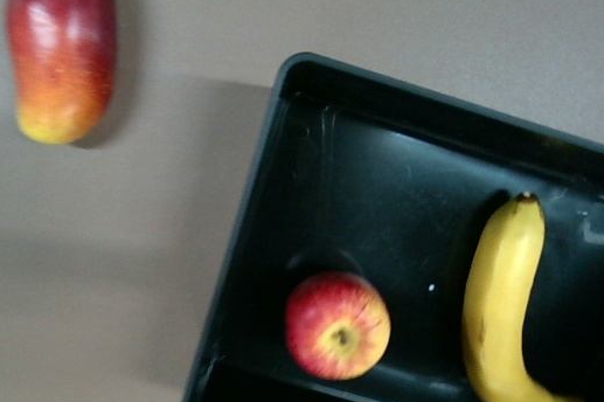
After spinning the image a half circle, would the larger red fruit near column 61, row 18 lie left or right of centre? Answer in JSON.
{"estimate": "right"}
Tap the larger red fruit near column 61, row 18 on its right side, camera view. Does the larger red fruit near column 61, row 18 end up farther or closer, relative to the apple near column 337, row 312? Answer in JSON.
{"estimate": "farther"}
